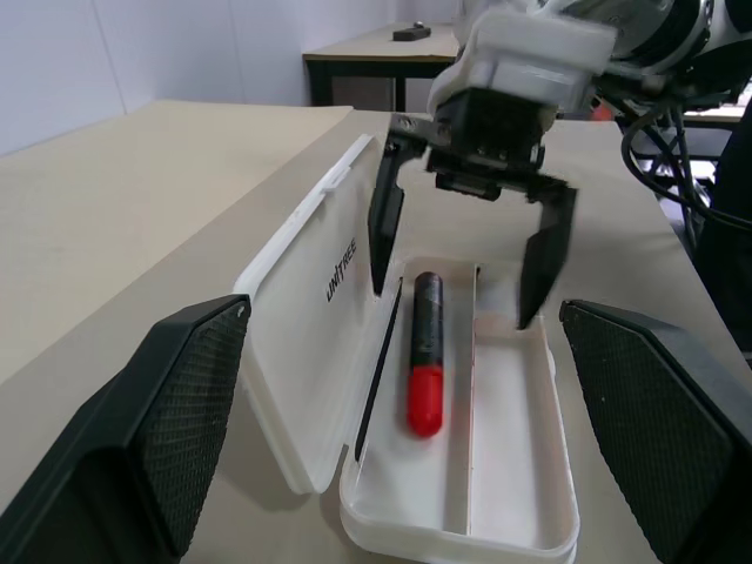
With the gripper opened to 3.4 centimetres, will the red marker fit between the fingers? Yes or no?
Yes
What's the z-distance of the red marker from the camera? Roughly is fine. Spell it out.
Twenty-four centimetres
